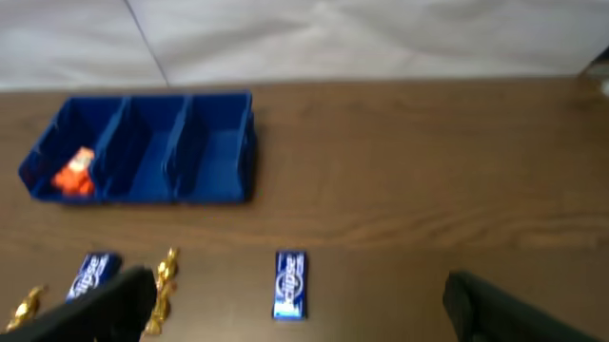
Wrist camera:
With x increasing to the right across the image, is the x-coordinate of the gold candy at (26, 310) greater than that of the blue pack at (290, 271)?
no
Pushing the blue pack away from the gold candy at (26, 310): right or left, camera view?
right
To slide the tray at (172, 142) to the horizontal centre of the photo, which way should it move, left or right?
right
